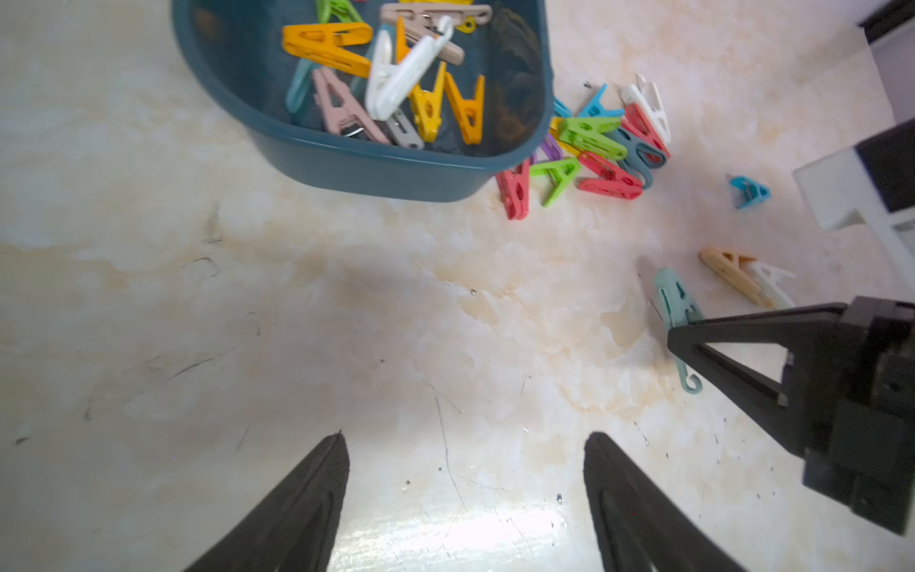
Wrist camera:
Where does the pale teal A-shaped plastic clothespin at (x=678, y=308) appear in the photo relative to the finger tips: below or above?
above
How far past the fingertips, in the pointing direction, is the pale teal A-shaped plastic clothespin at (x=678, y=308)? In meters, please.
0.125m
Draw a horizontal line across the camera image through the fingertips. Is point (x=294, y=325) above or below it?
above
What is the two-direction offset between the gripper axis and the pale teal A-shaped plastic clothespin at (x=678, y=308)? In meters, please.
right by 0.151m / down by 0.029m
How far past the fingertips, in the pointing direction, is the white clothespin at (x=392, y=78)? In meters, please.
0.133m
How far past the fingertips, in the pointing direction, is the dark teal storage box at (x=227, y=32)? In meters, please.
0.114m
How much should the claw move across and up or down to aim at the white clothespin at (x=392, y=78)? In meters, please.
left by 0.035m / up by 0.099m
